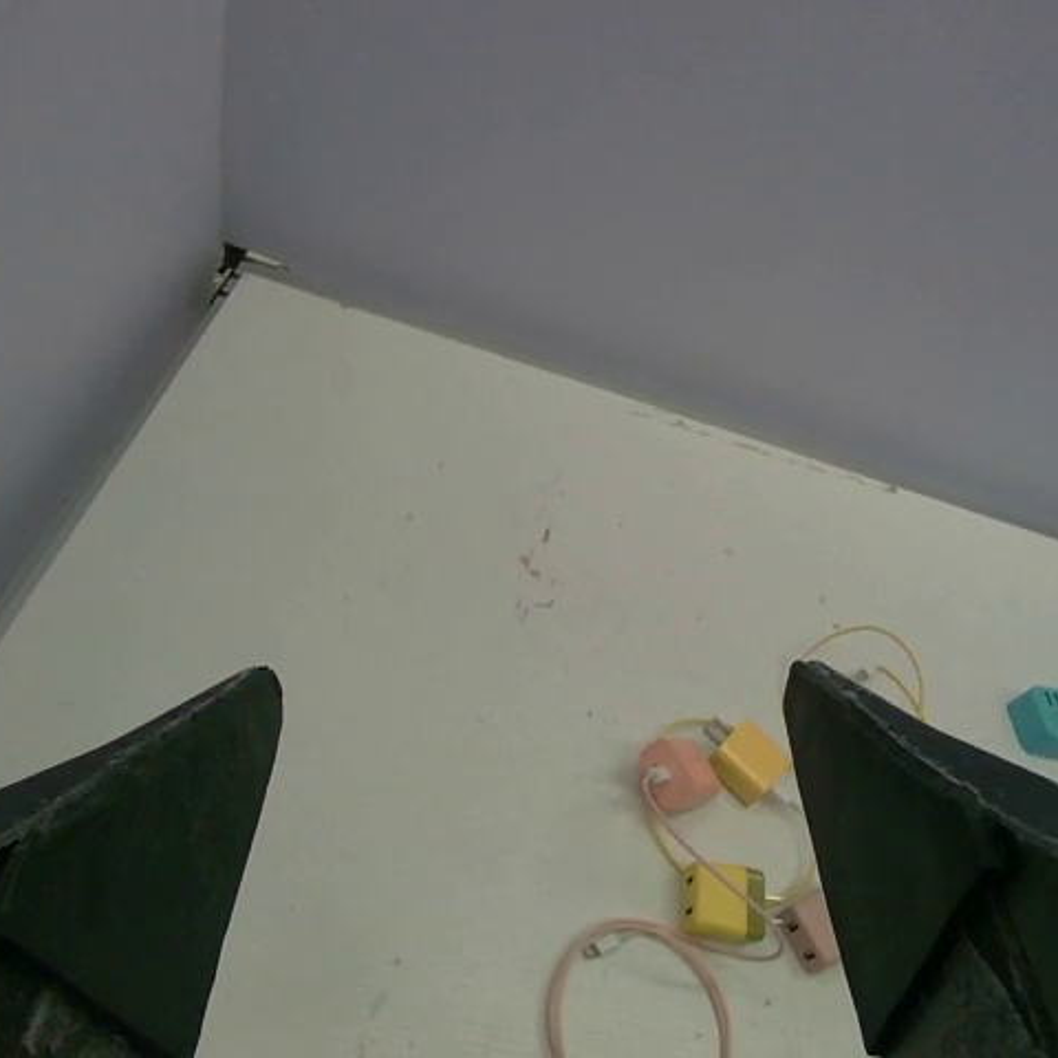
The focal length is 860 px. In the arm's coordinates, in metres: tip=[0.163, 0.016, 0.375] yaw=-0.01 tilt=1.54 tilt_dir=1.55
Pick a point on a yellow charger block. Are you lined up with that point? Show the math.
Yellow charger block: pixel (713, 913)
Spot straight below the gripper: (332, 1048)
Gap right in the picture: about 0.201 m
Gap up in the picture: about 0.075 m
Picture right, in the arm's axes = (cos(yaw), sin(yaw)) = (cos(-0.01), sin(-0.01)) = (1.000, -0.010)
Picture up, in the arm's axes = (-sin(yaw), cos(yaw)) = (0.010, 1.000)
Move = gap right * picture right + gap up * picture up = 0.201 * (1.000, -0.010) + 0.075 * (0.010, 1.000) = (0.202, 0.073) m
Target = tip + move = (0.163, 0.016) + (0.202, 0.073) = (0.365, 0.089) m
Length of the move = sqrt(0.202^2 + 0.073^2) = 0.215 m
Lined up (within 0.02 m)? 0.215 >= 0.02, so no
